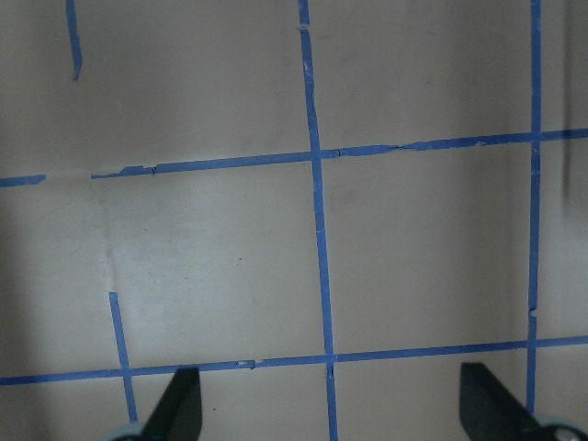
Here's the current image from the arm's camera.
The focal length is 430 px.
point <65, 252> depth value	49 cm
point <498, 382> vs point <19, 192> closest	point <498, 382>
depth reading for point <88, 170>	47 cm
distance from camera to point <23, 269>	50 cm
